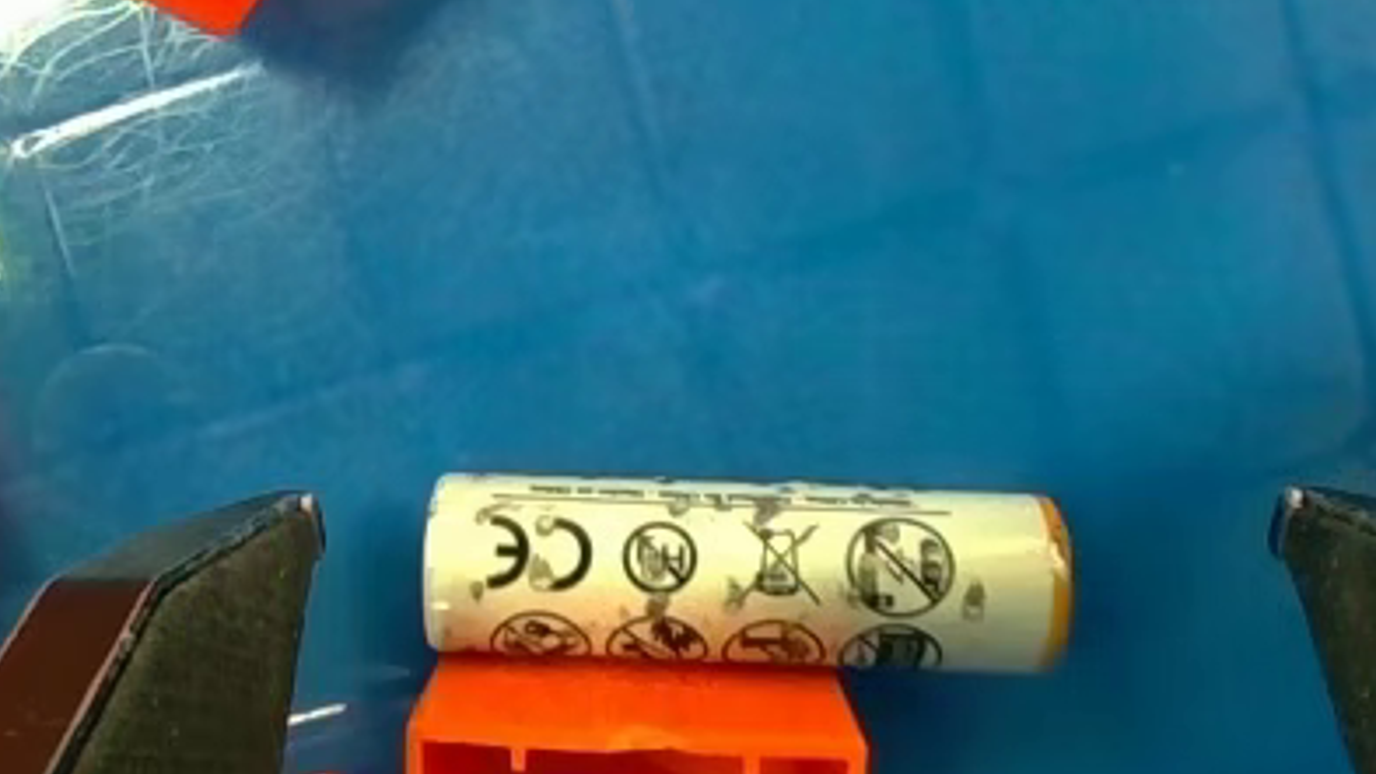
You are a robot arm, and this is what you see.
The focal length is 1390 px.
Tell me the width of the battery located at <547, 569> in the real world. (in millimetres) about 14 millimetres
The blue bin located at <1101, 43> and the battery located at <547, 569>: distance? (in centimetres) about 6.1 centimetres
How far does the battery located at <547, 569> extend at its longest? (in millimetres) about 49 millimetres
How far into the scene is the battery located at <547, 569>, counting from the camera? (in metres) about 0.105 metres
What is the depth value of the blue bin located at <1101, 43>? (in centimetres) about 11.0 centimetres
